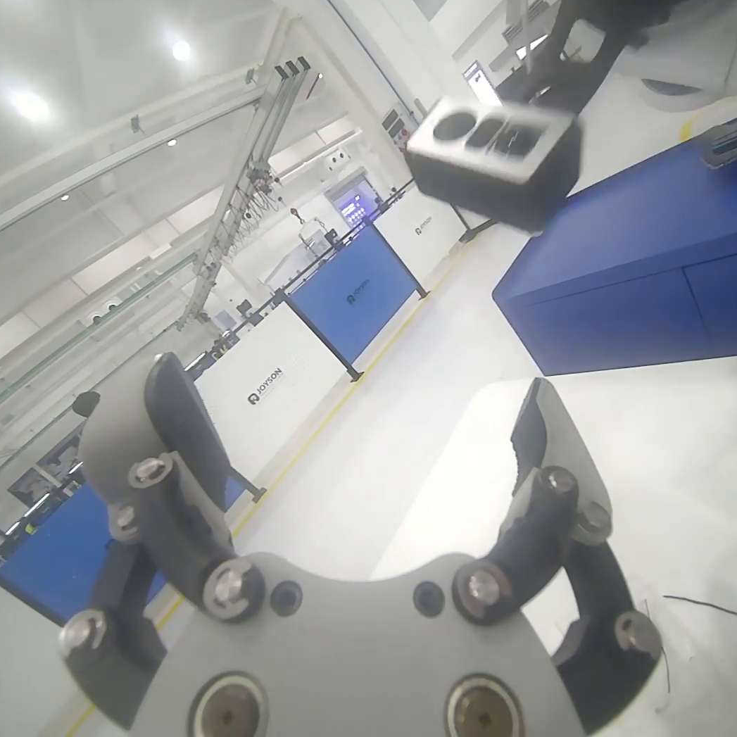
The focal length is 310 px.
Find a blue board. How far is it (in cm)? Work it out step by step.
Position in the image: (350, 299)
Edge pixels: (329, 260), (386, 322)
Size in pixels = √((386 − 329)² + (322 − 260)²) = 84 px
Actual size ≈ 79.4 cm
Depth = focal length × actual size ÷ size in pixels = 310 × 79.4 ÷ 84 = 293.0 cm
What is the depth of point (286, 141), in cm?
438.4
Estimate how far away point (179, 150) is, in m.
3.709
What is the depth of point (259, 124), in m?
3.442
